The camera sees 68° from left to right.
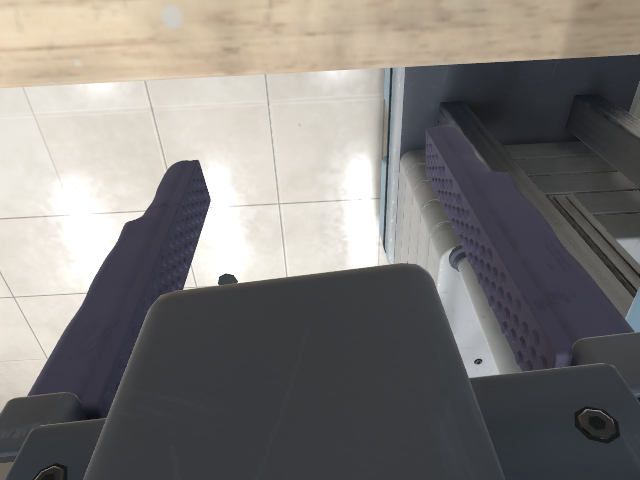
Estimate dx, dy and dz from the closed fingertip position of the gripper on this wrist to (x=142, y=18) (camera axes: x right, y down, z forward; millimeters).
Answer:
(-124, -131, 170)

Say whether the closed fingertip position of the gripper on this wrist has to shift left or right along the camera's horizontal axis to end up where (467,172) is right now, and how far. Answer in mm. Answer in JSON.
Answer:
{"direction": "right", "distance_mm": 42}

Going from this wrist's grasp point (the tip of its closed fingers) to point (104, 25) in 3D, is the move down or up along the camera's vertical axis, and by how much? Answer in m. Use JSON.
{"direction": "up", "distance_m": 0.127}

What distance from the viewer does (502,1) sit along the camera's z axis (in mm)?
338

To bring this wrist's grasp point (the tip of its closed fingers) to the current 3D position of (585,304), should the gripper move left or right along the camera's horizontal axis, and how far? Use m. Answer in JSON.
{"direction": "right", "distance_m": 0.050}

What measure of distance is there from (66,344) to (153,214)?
0.048 m

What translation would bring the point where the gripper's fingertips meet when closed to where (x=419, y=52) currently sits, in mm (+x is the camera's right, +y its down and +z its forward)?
(77, -115, 189)

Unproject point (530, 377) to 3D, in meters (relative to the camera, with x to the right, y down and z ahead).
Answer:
(0.028, 0.018, 0.062)

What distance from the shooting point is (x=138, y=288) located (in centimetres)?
10.7

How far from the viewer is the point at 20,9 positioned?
331 mm

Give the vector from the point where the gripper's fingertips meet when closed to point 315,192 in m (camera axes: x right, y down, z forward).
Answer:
(-0.012, -0.117, 1.256)

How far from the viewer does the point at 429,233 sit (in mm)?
871

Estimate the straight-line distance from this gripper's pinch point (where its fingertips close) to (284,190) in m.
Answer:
1.259

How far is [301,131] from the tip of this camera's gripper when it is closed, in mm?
1178

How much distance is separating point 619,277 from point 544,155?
58.1cm

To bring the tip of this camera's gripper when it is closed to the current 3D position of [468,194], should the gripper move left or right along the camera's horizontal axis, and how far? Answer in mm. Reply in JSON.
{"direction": "right", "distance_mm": 40}

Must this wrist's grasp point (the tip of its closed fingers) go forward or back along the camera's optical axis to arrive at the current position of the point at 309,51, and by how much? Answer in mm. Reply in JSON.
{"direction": "forward", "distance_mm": 186}

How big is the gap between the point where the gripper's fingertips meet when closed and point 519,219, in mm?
78

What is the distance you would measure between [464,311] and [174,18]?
2.336 ft

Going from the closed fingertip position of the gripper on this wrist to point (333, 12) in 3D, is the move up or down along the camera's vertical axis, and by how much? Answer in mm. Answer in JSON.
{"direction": "up", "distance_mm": 137}
